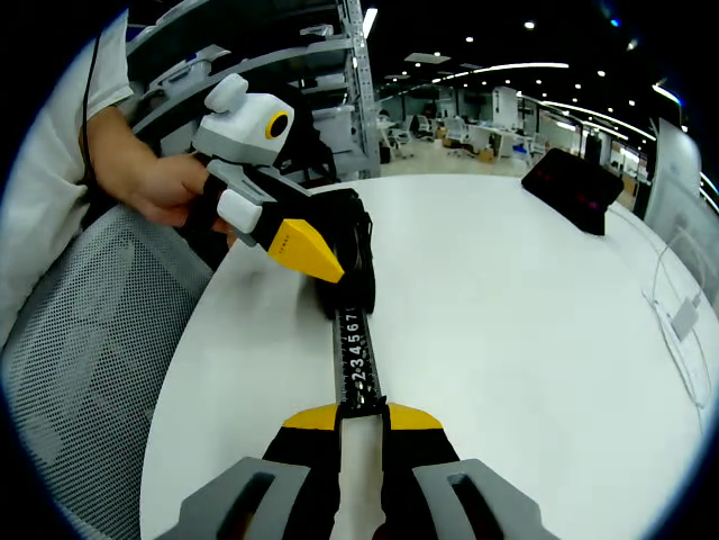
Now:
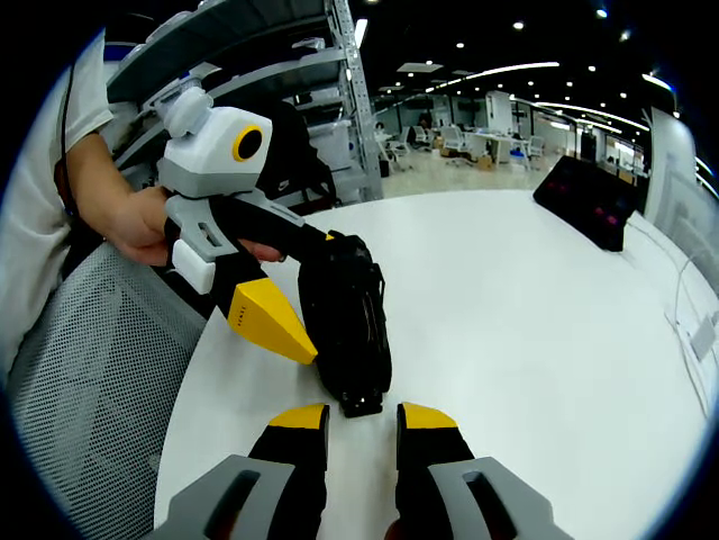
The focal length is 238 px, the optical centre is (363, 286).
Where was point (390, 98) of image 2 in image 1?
[395, 86]
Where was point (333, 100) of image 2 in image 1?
[337, 86]
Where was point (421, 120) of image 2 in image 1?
[426, 110]
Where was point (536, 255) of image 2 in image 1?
[515, 230]
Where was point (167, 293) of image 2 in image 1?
[179, 247]
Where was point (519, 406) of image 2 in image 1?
[489, 342]
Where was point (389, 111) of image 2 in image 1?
[393, 99]
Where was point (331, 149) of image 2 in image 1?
[334, 132]
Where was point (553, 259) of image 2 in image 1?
[531, 234]
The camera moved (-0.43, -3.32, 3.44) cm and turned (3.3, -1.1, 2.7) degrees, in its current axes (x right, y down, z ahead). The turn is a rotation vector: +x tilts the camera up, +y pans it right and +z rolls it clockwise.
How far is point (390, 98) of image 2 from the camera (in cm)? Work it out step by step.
Same point in image 1: (395, 86)
Lens distortion: too large to triangulate
Depth ≈ 419.0 cm
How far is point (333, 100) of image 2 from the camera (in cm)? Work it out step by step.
Same point in image 1: (337, 86)
Lens distortion: too large to triangulate
Depth ≈ 147.5 cm
